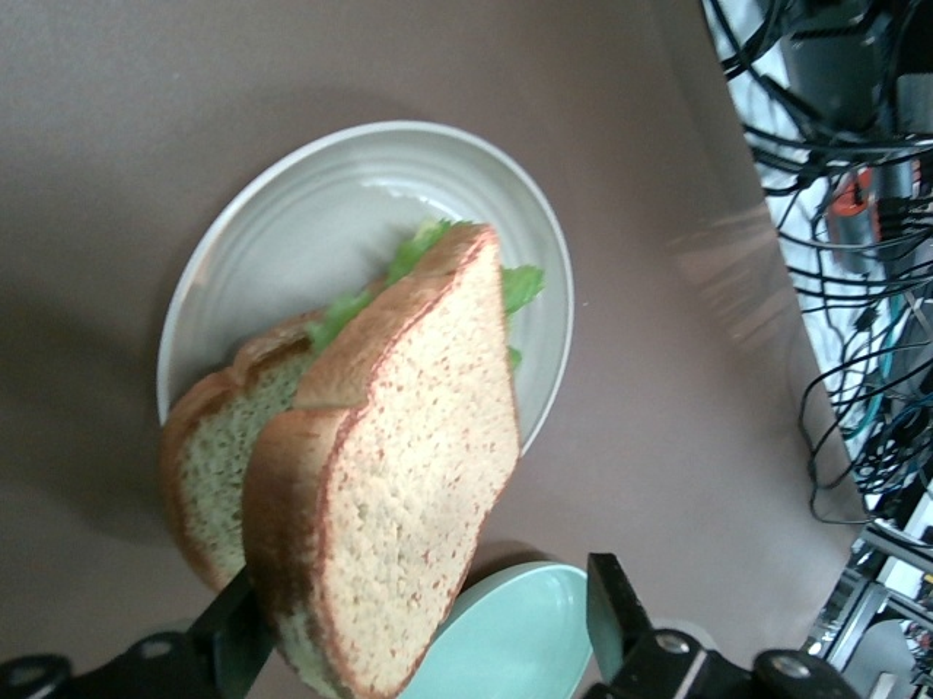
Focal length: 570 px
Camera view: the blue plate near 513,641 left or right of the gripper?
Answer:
right
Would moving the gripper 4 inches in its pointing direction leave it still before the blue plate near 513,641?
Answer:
Yep
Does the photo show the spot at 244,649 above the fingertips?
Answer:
Nope
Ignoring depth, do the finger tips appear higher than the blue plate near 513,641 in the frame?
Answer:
Yep
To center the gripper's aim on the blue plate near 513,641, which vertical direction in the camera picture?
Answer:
down
